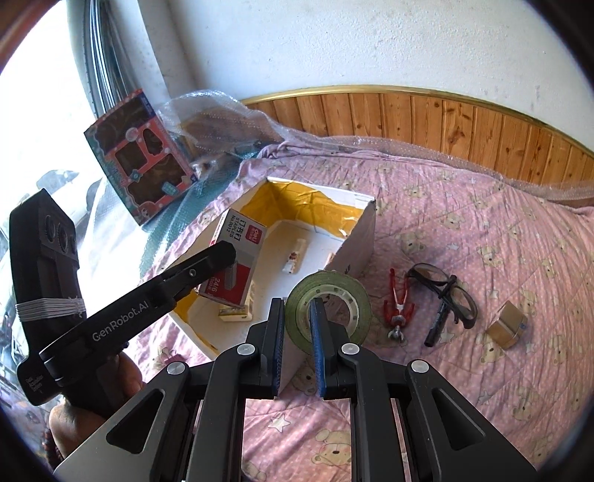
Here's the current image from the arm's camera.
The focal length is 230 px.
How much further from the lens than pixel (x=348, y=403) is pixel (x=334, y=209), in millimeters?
153

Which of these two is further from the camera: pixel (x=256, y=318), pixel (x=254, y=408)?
pixel (x=256, y=318)

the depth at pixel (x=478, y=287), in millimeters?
293

